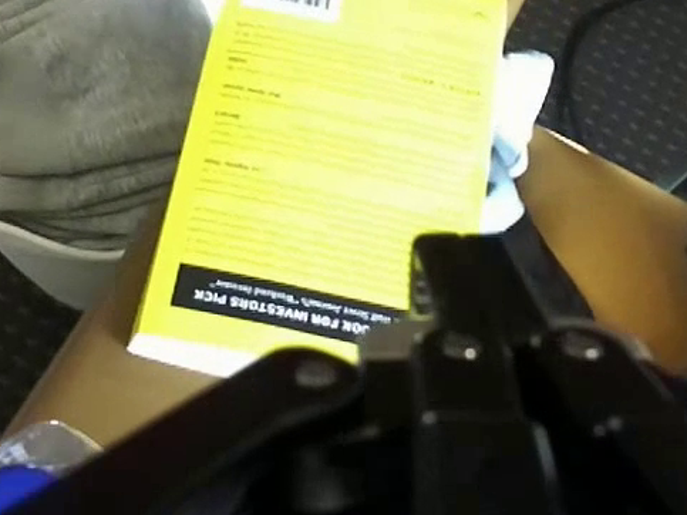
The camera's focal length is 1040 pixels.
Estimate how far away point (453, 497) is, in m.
0.092
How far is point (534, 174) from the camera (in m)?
0.784
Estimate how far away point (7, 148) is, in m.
0.885
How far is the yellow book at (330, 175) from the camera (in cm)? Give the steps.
True span ≈ 13.6 cm
Edges: (185, 137), (478, 214)
Span in pixels = √((478 − 185)² + (214 − 137)²) = 303 px
Distance = focal length × true span ÷ span in pixels = 1040 × 13.6 ÷ 303 = 46.7 cm
